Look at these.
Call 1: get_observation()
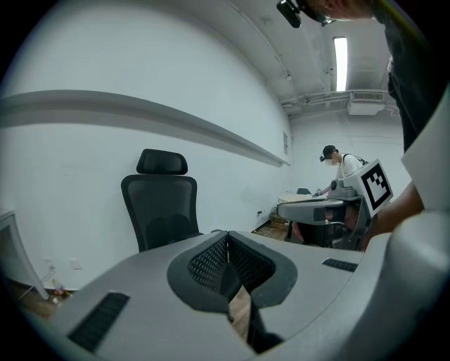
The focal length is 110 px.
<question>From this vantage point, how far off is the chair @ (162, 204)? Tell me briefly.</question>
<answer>Looks like 24.4 inches.</answer>
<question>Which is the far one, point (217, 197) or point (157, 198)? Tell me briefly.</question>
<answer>point (217, 197)</answer>
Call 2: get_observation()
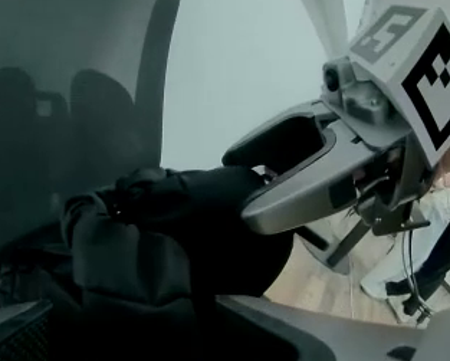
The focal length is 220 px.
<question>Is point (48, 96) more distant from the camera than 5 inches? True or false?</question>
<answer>True.</answer>
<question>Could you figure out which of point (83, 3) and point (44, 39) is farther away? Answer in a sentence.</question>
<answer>Point (83, 3), it's more distant.</answer>
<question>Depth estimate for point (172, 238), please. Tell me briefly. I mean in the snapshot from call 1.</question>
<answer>Roughly 23.6 inches from the viewpoint.</answer>
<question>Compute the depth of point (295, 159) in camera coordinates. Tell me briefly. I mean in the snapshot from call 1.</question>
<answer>107.1 inches from the camera.</answer>
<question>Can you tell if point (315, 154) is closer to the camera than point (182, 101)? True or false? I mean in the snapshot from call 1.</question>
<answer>False.</answer>
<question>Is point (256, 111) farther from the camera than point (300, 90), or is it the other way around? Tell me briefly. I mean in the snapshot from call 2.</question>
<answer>Point (300, 90), I'd say.</answer>
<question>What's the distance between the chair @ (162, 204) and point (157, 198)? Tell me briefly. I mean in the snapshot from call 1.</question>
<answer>Close to 2.2 inches.</answer>
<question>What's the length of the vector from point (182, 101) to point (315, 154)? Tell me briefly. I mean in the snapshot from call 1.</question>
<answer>Roughly 126.8 inches.</answer>
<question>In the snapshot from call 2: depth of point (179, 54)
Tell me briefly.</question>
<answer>21.0 inches from the camera.</answer>
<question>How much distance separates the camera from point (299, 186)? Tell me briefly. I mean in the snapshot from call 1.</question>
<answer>Depth: 103.7 inches.</answer>
